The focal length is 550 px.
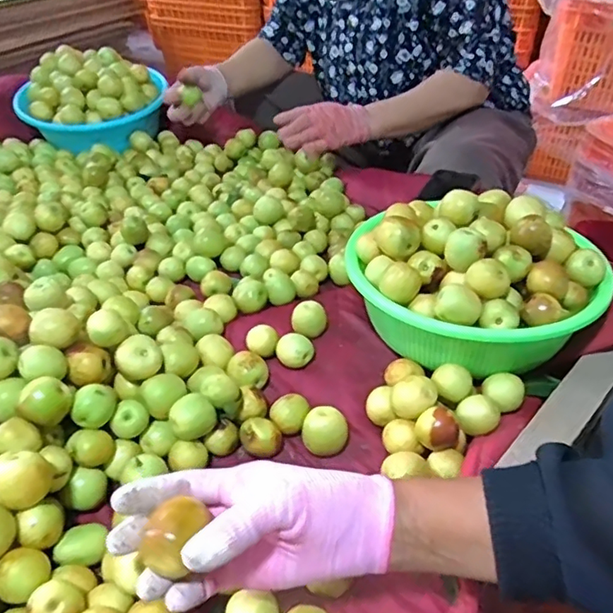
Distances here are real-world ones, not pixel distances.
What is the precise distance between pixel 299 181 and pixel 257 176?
0.074 meters

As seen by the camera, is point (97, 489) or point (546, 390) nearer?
point (97, 489)

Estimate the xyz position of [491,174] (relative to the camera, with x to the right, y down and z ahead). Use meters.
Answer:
(0.291, -0.206, 0.865)

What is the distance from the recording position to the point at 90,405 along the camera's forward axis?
0.474 m

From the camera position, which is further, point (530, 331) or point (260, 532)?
point (530, 331)

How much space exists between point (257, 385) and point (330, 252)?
0.892ft

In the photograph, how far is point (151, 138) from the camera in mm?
1060

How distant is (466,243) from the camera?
0.520 meters

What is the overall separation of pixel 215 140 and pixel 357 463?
767mm

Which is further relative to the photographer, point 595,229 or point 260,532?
point 595,229

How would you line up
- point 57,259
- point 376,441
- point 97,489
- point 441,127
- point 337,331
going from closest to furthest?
1. point 97,489
2. point 376,441
3. point 337,331
4. point 57,259
5. point 441,127

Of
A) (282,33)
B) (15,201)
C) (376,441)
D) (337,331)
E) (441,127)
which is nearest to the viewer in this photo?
(376,441)

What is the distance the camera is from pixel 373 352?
603mm

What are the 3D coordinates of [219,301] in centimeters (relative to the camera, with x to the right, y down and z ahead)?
(-10.1, -0.6, 64.3)

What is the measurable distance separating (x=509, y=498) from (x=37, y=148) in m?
1.032

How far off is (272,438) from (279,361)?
100mm

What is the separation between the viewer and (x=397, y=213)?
1.900ft

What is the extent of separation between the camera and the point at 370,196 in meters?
0.876

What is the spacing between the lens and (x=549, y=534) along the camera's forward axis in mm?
314

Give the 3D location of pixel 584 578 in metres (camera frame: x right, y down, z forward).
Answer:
(0.162, 0.158, 0.311)

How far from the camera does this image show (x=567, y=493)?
321 mm

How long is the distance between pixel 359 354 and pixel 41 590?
1.166 feet

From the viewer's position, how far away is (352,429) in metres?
0.539
